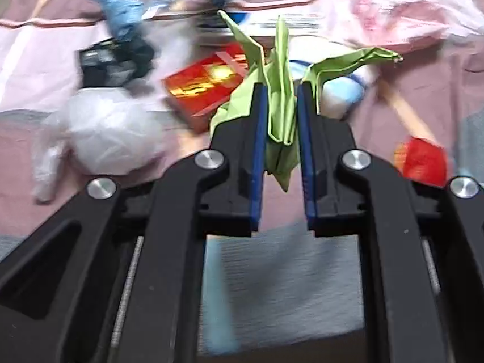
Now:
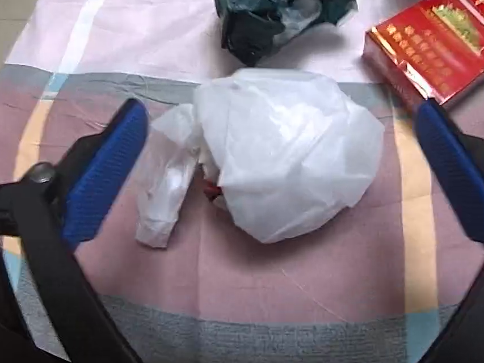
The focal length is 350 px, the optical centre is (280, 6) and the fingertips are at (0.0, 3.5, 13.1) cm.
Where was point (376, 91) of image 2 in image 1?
[171, 115]
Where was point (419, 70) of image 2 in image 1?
[187, 98]
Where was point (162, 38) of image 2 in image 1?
[49, 91]
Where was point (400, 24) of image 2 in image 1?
[181, 75]
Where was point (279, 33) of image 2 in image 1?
[109, 80]
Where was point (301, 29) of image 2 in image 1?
[124, 79]
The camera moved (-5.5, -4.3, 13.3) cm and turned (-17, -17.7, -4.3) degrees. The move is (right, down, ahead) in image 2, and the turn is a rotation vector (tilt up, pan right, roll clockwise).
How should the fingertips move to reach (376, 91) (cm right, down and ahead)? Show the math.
In image 1: (171, 115)
Lens distortion: too large to triangulate
Estimated depth ≈ 17.1 cm
Right of the camera ≈ 4.9 cm
Down from the camera ≈ 4.4 cm
From the fingertips = (right, down, depth) − fingertips = (4.9, 4.4, 17.1) − (0.0, 3.5, 13.1) = (4.9, 0.9, 4.0) cm
Between the fingers? no
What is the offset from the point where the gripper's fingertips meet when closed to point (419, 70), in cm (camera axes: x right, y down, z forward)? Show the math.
In image 1: (187, 98)
Lens distortion: too large to triangulate
Estimated depth ≈ 15.6 cm
Right of the camera ≈ 6.6 cm
Down from the camera ≈ 3.1 cm
From the fingertips = (right, down, depth) − fingertips = (6.6, 3.1, 15.6) − (0.0, 3.5, 13.1) = (6.6, -0.4, 2.5) cm
Between the fingers? no
